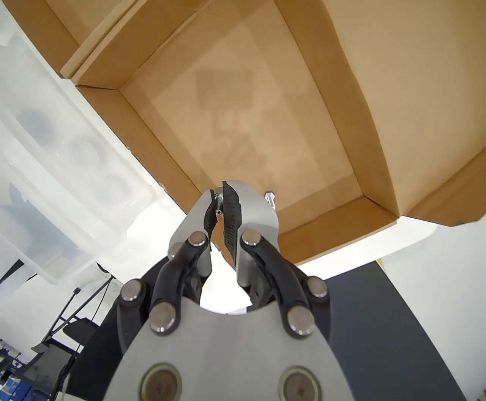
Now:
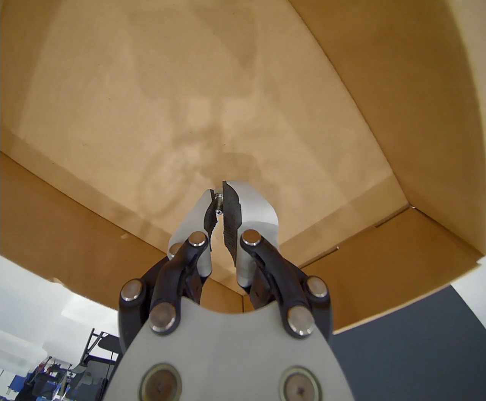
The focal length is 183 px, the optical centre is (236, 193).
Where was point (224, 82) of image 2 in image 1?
[275, 106]
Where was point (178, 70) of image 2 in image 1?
[255, 95]
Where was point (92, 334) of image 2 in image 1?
[60, 317]
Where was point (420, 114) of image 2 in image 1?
[358, 133]
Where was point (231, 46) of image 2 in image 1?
[282, 91]
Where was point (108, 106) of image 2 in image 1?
[214, 103]
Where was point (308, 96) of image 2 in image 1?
[313, 121]
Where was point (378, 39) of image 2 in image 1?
[343, 101]
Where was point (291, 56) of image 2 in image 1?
[308, 101]
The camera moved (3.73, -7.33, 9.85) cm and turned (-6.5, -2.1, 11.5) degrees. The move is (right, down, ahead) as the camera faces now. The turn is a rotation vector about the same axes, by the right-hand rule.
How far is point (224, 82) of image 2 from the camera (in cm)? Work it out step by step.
Same point in image 1: (275, 106)
Lens distortion: small
Without the rotation = (275, 106) rotated by (6.5, 2.1, -11.5) degrees = (263, 71)
Disparity in x = 263 - 224 = 39 px
Pixels from centre = 263 - 236 = 27 px
Depth = (focal length * move right - pixels from centre * move ahead) / disparity = (183 * 3.73 - 27 * 9.85) / 39 = (682.59 - 265.95) / 39 = 416.64 / 39 = 10.7 cm
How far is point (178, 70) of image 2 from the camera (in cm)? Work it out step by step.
Same point in image 1: (255, 95)
Lens distortion: small
Without the rotation = (255, 95) rotated by (6.5, 2.1, -11.5) degrees = (240, 64)
Disparity in x = 240 - 178 = 62 px
Pixels from centre = 240 - 236 = 4 px
Depth = (focal length * move right - pixels from centre * move ahead) / disparity = (183 * 3.73 - 4 * 9.85) / 62 = (682.59 - 39.4) / 62 = 643.19 / 62 = 10.4 cm
